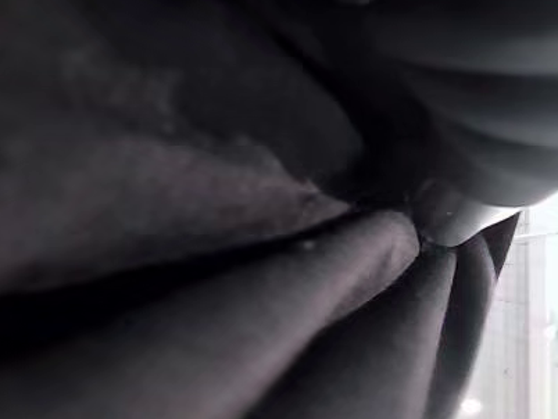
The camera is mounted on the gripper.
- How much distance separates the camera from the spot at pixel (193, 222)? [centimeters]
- 6.3 cm.
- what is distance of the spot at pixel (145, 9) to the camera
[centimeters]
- 6.7 cm.
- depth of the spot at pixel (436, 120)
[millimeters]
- 73 mm.
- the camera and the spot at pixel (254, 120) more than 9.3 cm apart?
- No.
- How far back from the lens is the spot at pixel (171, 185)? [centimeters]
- 6.2 cm.
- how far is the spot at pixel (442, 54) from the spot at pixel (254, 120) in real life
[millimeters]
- 31 mm.
